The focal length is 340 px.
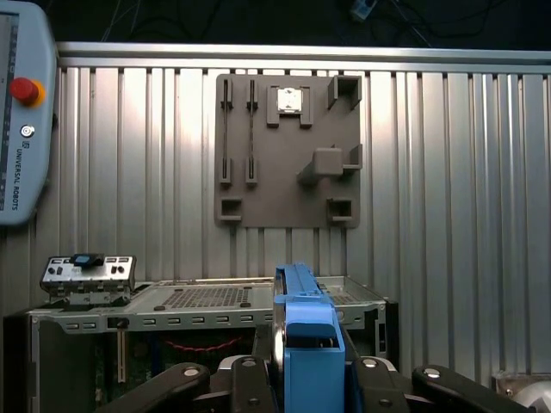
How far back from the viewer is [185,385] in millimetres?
97

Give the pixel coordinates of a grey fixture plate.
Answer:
(288,154)

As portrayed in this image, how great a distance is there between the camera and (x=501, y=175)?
50.7 centimetres

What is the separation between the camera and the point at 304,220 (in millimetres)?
485

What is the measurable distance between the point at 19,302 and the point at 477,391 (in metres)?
0.559

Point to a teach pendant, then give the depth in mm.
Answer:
(21, 112), 441 mm

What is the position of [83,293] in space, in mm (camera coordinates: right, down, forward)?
(-199, 86, 349)

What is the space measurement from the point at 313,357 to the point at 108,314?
259 mm

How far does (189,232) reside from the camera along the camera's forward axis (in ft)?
1.578

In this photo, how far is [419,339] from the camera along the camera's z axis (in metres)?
0.491

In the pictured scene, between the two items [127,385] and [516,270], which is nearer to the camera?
[127,385]

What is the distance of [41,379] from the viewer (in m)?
0.310

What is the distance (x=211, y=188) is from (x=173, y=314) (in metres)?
0.217

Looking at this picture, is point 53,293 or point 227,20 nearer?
point 53,293

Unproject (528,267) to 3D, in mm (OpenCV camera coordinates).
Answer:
(378, 84, 504)

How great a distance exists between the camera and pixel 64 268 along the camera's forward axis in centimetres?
34.7

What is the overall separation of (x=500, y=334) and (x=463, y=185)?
227 millimetres

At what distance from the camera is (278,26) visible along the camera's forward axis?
4.305 ft
